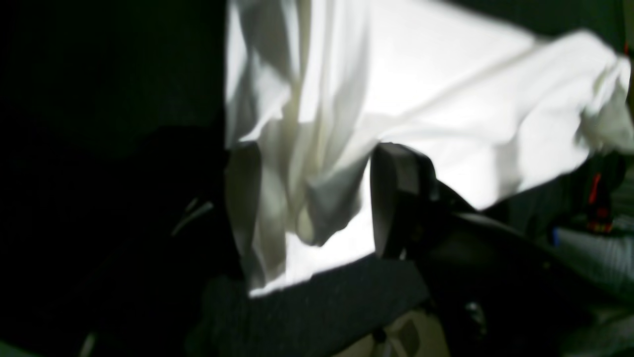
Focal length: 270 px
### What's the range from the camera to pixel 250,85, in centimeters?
about 10.9 centimeters

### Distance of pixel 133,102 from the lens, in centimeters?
about 10.1 centimeters

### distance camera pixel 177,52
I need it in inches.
about 4.1 inches

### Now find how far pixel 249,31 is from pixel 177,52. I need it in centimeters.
about 3.0 centimeters

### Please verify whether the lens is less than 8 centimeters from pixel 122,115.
nope

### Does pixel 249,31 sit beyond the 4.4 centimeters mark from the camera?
yep

